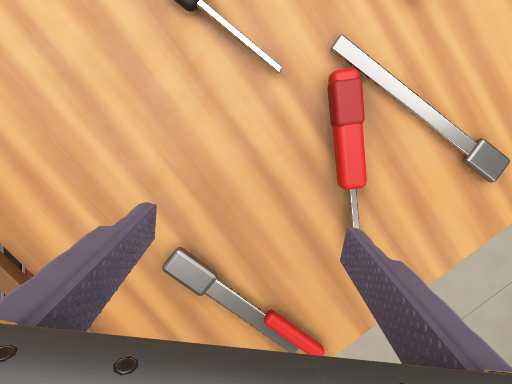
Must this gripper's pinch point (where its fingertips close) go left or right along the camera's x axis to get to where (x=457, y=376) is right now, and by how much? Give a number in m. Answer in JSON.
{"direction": "right", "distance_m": 0.050}

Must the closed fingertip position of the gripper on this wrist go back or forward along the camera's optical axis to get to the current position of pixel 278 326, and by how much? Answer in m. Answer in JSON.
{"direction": "forward", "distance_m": 0.173}

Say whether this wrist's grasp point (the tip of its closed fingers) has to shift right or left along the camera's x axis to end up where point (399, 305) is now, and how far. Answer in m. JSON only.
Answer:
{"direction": "right", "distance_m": 0.063}

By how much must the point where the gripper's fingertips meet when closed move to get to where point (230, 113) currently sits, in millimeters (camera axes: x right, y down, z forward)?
(-25, -113, 145)

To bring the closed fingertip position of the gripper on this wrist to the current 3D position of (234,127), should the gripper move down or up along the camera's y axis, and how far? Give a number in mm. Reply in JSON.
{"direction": "up", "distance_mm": 98}

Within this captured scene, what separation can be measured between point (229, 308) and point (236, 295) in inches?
0.72

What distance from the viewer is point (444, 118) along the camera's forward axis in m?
0.366

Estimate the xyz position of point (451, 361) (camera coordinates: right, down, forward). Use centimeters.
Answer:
(6.0, 5.2, 9.8)

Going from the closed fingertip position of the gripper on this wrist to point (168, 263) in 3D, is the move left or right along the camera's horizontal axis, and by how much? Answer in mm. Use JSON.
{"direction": "left", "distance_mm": 96}

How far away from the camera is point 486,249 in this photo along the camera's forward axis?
1.256 m

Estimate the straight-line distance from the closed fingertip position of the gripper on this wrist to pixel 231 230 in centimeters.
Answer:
17.1

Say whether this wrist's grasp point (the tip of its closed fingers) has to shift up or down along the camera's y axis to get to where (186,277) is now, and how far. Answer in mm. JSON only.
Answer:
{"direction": "down", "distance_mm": 71}

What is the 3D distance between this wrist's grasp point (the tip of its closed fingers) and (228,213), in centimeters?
16.7

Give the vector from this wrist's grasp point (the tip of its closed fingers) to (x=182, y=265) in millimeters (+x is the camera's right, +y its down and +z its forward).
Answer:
(-80, 57, 155)

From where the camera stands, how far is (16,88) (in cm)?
32.8

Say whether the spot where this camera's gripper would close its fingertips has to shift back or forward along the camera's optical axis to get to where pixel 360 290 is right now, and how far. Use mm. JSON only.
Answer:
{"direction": "back", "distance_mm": 35}

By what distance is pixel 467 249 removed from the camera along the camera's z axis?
40.7cm

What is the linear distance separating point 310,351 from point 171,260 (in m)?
0.202

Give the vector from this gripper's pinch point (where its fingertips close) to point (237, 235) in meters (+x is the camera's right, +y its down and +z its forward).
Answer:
(-0.019, 0.025, 0.170)

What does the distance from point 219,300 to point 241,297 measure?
0.026 metres
